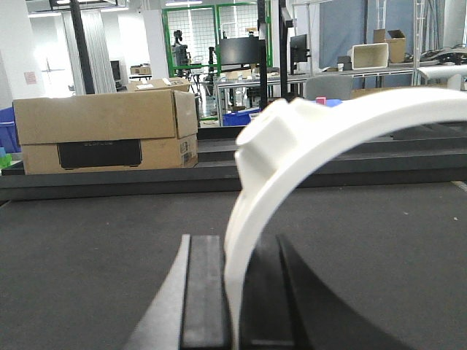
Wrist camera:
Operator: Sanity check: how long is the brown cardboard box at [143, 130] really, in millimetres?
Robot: 510 mm
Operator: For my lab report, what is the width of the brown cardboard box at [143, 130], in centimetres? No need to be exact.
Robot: 21 cm
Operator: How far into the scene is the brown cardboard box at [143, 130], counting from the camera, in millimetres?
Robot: 997 mm
